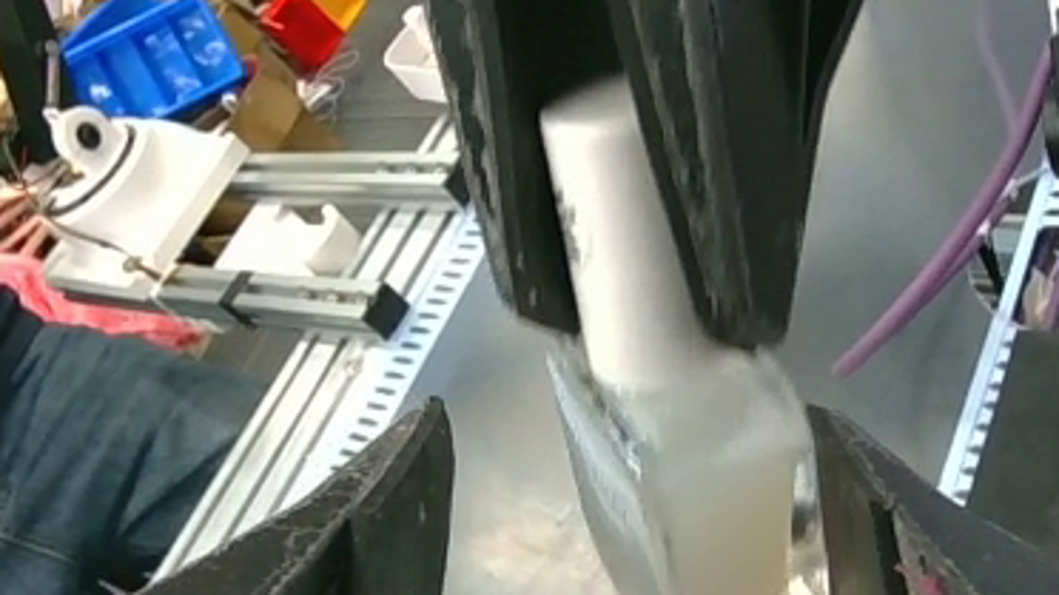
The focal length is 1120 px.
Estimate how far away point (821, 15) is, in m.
0.12
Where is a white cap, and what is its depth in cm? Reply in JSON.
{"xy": [641, 337], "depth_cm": 11.3}
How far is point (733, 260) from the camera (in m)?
0.11
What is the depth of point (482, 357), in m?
0.67
